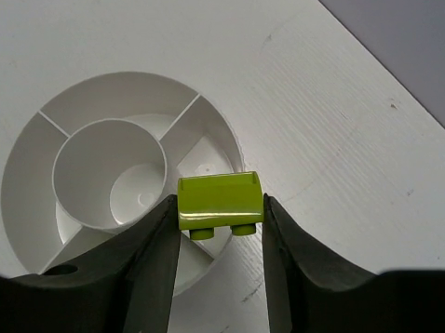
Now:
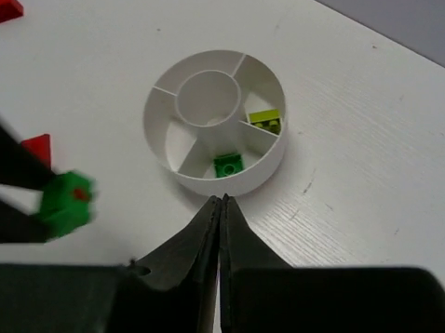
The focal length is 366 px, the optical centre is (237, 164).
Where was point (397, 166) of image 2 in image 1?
hidden
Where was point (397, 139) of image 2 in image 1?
[389, 253]
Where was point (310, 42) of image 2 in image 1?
[308, 74]
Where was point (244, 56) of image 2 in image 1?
[196, 98]
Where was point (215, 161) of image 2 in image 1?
hidden
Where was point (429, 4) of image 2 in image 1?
out of view
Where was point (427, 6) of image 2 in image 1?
out of view
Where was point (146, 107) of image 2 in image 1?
[18, 144]
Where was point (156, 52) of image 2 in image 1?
[89, 29]
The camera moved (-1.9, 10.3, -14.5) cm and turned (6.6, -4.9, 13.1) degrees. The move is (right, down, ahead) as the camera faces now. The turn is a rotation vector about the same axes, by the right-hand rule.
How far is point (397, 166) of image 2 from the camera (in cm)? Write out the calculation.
In image 1: hidden, so can't triangulate
Depth by eye ≈ 41.6 cm
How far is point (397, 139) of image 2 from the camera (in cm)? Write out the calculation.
In image 1: (389, 253)
Lens distortion: small
With the camera's turn undone = (389, 253) rotated by (-6.6, 4.9, -13.1) degrees = (455, 260)
Disparity in y = 260 - 139 = 121 px
Pixels from centre = 260 - 164 = 96 px
Depth = (focal length × move down - pixels from centre × move ahead) / disparity = (366 × 10.3 - 96 × (-14.5)) / 121 = (3769.8 - (-1392)) / 121 = 5161.8 / 121 = 42.7 cm
